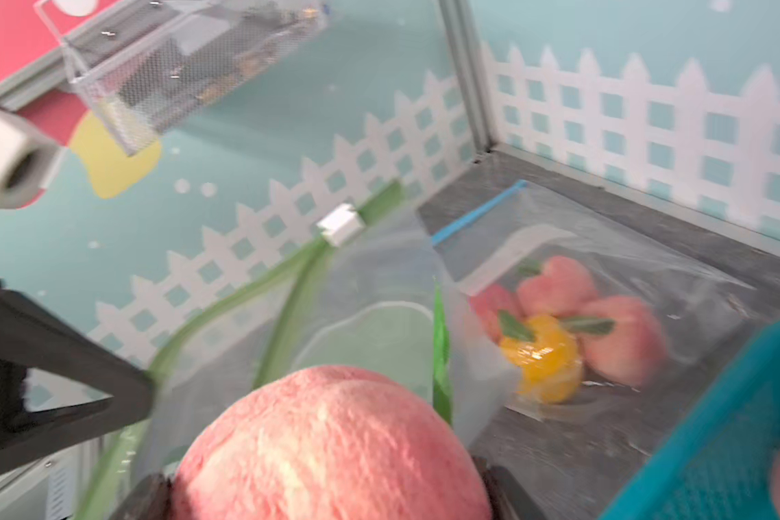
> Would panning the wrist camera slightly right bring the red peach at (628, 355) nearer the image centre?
yes
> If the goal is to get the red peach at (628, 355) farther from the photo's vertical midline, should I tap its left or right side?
left
